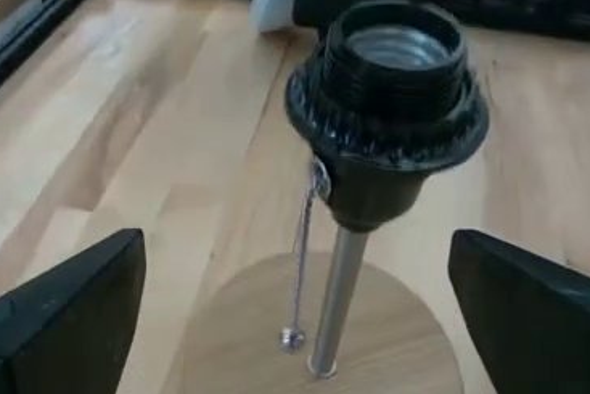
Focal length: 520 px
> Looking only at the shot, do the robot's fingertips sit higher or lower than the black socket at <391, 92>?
lower
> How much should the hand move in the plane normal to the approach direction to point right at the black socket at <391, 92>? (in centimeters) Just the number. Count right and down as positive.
2.1, -3.0
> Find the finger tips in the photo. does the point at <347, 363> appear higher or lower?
lower
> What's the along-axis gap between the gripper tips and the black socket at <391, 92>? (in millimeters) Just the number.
19
